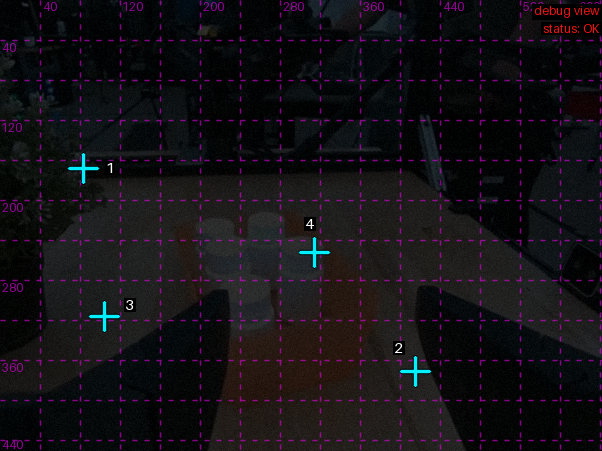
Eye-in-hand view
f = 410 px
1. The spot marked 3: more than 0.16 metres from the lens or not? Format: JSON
{"estimate": true}
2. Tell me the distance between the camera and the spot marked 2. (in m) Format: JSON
{"estimate_m": 0.315}
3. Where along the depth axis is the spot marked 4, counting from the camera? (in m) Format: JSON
{"estimate_m": 0.338}
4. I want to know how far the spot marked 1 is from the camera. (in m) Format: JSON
{"estimate_m": 0.326}
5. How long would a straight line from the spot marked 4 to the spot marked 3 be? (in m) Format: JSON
{"estimate_m": 0.199}
